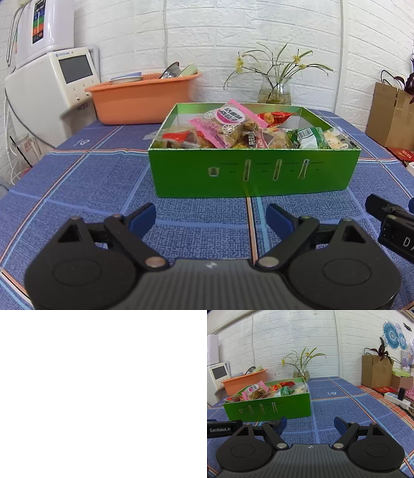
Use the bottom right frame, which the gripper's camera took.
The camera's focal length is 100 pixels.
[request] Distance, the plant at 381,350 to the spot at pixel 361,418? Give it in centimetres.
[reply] Roughly 62.7 centimetres in a straight line.
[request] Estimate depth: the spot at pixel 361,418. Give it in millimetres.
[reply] That's 221 millimetres.
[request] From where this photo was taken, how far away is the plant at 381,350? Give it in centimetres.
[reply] Somewhere near 52.1 centimetres.
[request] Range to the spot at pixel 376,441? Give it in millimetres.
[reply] Roughly 52 millimetres.
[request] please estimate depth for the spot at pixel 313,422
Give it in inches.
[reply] About 9.0 inches from the camera.
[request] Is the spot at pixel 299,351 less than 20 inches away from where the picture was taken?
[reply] no
